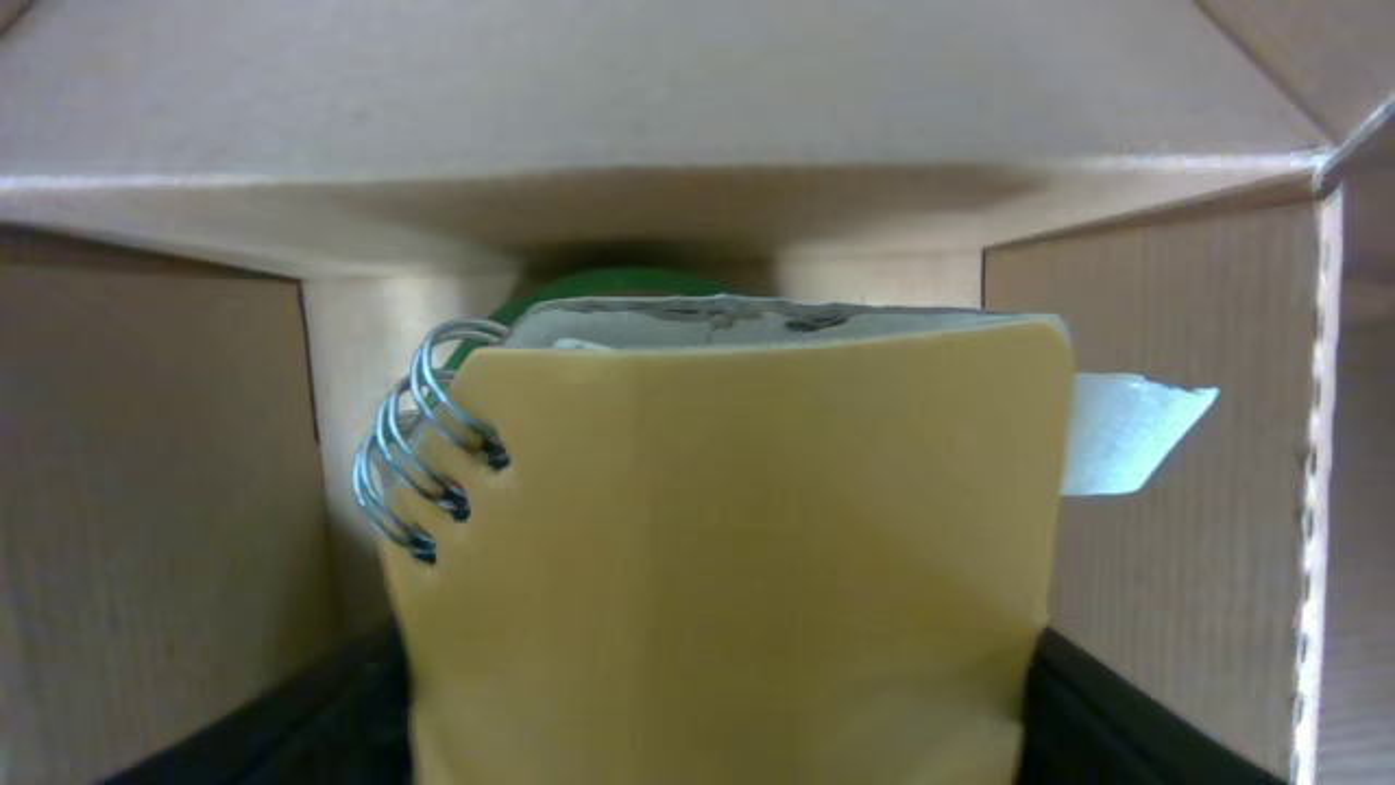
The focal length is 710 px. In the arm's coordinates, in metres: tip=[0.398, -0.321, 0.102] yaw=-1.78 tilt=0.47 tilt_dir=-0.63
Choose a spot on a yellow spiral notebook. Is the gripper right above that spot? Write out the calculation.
Yellow spiral notebook: at (720, 570)
Where the gripper would land: (698, 642)
Error right in the image: about -0.003 m
Error up in the image: about 0.018 m
Image right, in the arm's axes = (cos(yaw), sin(yaw)) = (cos(-1.78), sin(-1.78)) = (-0.208, -0.978)
Image up, in the arm's axes = (-sin(yaw), cos(yaw)) = (0.978, -0.208)
Move = error right * image right + error up * image up = -0.003 * (-0.208, -0.978) + 0.018 * (0.978, -0.208) = (0.018, -0.001) m
New position = tip + move = (0.398, -0.321) + (0.018, -0.001) = (0.416, -0.322) m
Length of the move = sqrt(0.018^2 + (-0.001)^2) = 0.018 m
Lined up (within 0.02 m)? 0.018 < 0.02, so yes
